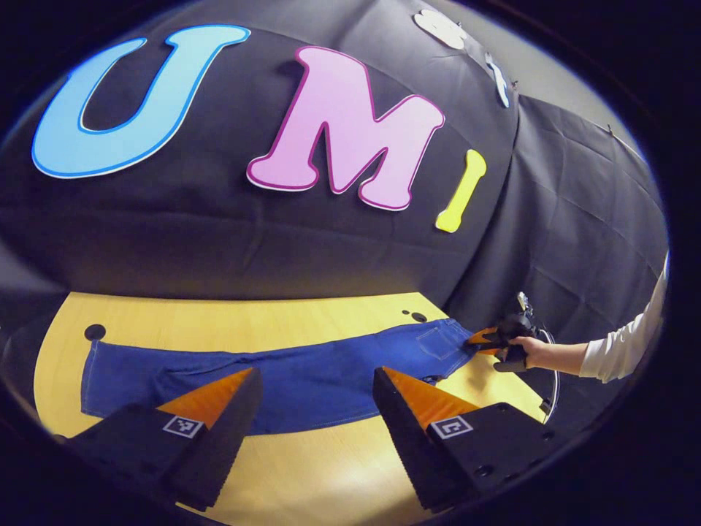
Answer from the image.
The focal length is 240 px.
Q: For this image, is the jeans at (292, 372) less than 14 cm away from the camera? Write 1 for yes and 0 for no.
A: 0
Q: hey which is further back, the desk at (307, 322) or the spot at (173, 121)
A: The desk at (307, 322)
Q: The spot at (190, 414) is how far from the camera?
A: 6.5 cm
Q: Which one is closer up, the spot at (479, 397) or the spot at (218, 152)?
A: The spot at (218, 152)
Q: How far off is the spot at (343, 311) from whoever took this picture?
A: 58.4 cm
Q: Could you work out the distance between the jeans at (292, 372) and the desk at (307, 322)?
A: 16.4 cm
